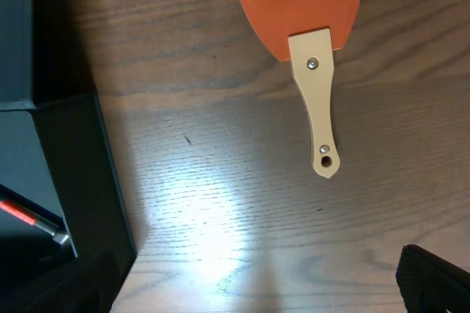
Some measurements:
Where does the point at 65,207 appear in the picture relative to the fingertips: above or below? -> above
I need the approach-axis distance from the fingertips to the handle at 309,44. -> 178 mm
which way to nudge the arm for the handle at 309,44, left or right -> right
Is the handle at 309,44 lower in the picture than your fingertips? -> no
